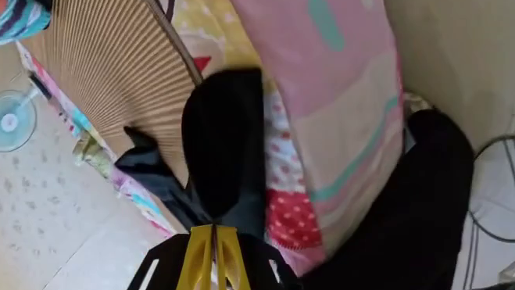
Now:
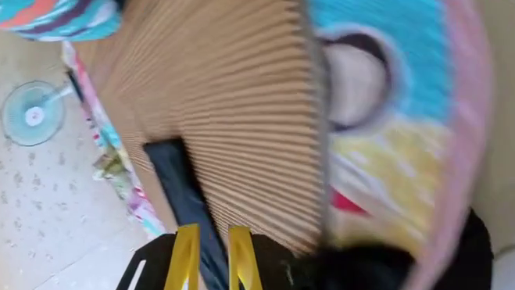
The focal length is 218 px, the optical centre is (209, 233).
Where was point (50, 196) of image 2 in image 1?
[41, 193]
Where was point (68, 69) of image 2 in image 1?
[30, 73]
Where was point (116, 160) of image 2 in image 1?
[91, 142]
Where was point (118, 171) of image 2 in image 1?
[95, 151]
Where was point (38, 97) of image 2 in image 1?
[9, 105]
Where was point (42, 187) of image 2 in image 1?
[32, 187]
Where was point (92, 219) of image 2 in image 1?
[85, 206]
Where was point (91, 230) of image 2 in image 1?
[87, 216]
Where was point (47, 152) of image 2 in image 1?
[29, 154]
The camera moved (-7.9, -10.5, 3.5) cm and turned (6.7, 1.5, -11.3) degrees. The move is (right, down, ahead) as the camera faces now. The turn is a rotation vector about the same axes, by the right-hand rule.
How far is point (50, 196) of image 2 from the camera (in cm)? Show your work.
Same point in image 1: (41, 193)
Lens distortion: too large to triangulate
Depth ≈ 114.8 cm
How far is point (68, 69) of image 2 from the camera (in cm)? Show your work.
Same point in image 1: (30, 73)
Lens distortion: too large to triangulate
Depth ≈ 74.0 cm
